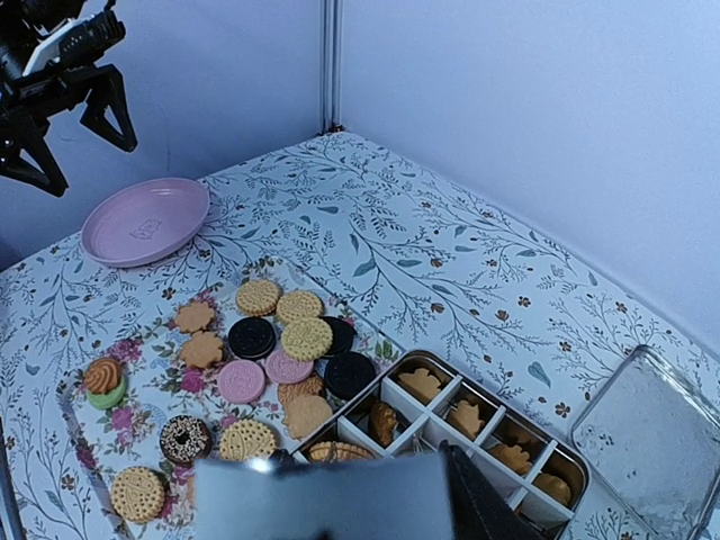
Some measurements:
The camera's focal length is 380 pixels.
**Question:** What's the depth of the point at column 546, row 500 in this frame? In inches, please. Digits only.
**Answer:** 8.1

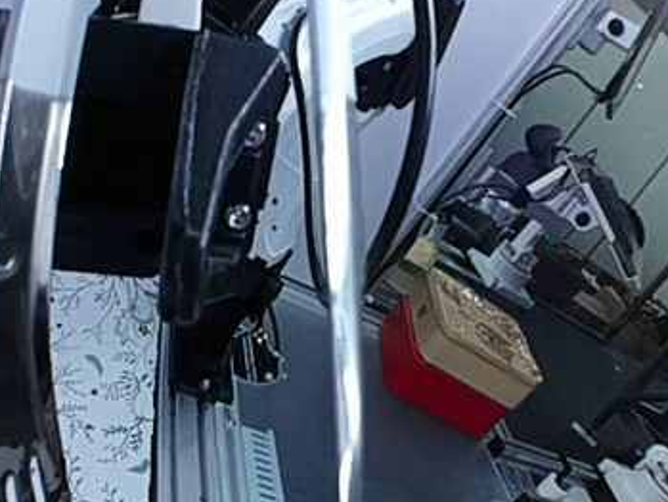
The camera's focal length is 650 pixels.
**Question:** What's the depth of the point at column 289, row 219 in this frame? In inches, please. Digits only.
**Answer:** 24.0

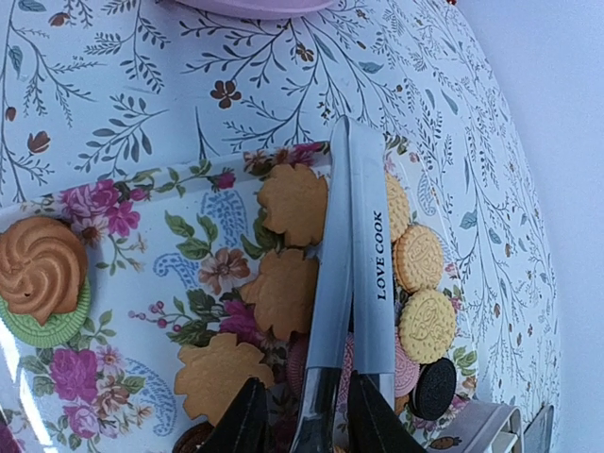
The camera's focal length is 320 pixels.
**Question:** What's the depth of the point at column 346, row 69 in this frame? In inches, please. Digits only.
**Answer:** 8.9

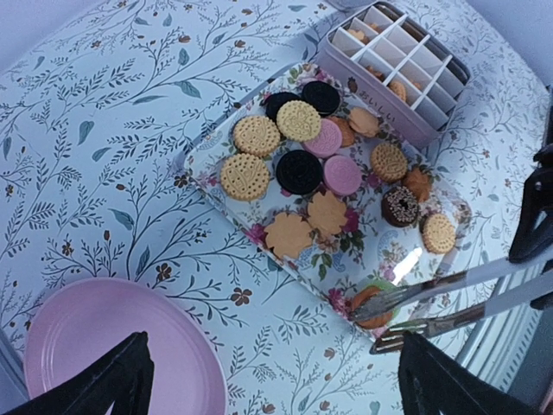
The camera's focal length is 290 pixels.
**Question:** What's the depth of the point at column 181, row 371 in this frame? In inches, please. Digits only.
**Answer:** 9.0

